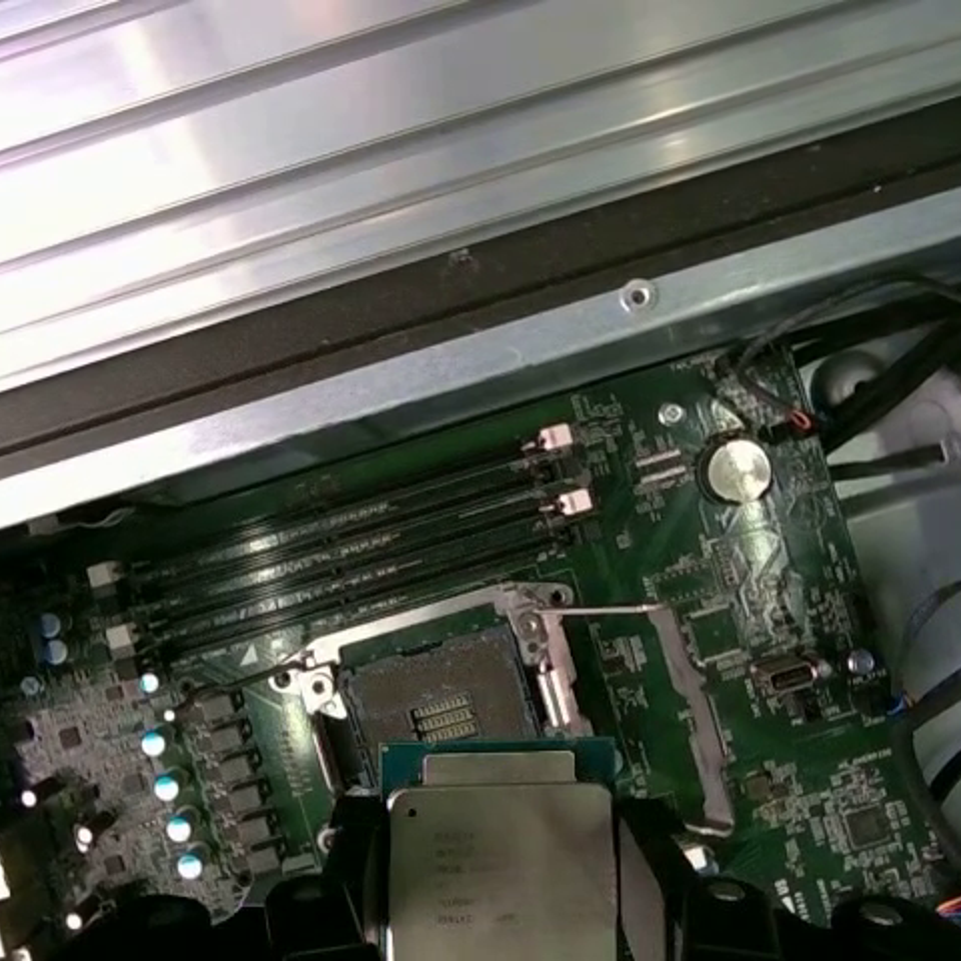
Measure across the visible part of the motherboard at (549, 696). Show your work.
Physical span: about 27.8 cm
Edges: (51, 829), (868, 612)
Span in pixels = sqrt((868 - 51)^2 + (829 - 612)^2) = 845 px
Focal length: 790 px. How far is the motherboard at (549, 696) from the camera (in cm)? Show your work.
Distance from the camera = focal length * physical span / span in pixels = 790 * 27.8 / 845 = 26.0 cm
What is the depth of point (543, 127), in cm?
28.2
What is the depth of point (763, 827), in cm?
25.5
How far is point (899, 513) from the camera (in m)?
0.27
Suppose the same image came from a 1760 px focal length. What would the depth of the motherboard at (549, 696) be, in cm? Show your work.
Distance from the camera = focal length * physical span / span in pixels = 1760 * 27.8 / 845 = 57.9 cm
